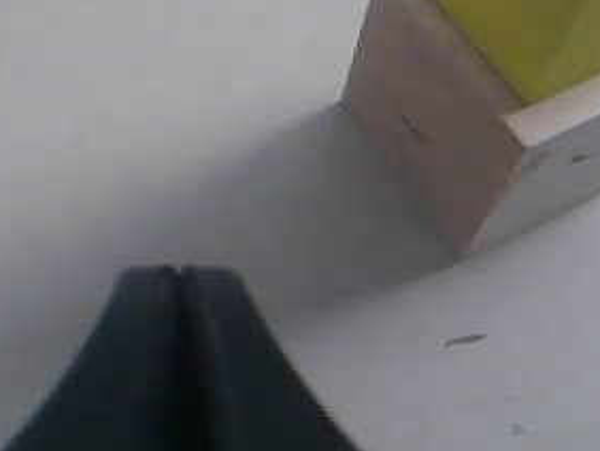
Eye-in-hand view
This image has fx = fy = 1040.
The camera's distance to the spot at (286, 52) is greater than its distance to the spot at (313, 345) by 56 millimetres.
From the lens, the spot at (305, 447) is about 84 millimetres away.
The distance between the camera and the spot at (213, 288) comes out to 112 millimetres.
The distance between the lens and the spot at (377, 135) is 405 millimetres.
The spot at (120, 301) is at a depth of 107 millimetres.
